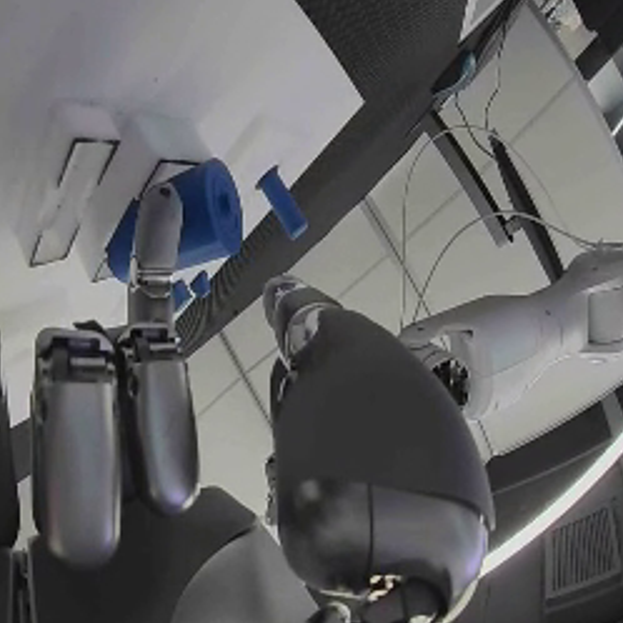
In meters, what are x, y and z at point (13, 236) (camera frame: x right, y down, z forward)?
(-0.110, -0.023, 0.091)

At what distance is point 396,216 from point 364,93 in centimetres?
130.4

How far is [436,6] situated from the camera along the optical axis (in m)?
0.261

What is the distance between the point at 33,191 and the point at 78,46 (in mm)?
45

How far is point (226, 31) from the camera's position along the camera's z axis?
0.108 metres

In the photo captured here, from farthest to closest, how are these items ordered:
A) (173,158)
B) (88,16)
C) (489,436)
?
(489,436) → (173,158) → (88,16)

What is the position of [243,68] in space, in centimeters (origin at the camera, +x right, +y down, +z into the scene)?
(-2.5, -8.7, 13.3)

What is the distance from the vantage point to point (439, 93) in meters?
0.604

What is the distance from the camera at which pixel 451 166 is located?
0.874 meters

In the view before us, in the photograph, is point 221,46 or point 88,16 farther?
point 221,46

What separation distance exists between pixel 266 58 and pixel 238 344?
1.529 m

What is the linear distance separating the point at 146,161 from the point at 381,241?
1.549 meters

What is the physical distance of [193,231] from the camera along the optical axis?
0.117m

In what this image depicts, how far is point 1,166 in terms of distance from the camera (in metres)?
0.067

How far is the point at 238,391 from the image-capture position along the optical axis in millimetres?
1641

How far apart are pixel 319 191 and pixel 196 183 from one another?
405mm

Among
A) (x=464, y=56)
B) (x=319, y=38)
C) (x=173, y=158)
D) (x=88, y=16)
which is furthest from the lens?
(x=464, y=56)

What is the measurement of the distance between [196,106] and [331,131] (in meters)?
0.191

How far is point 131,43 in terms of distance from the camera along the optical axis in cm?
7.9

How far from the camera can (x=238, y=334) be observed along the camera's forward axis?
1604 millimetres

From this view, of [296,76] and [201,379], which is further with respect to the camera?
[201,379]

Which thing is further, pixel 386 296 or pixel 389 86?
pixel 386 296

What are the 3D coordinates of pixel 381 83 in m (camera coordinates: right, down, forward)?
(0.082, -0.183, 0.322)
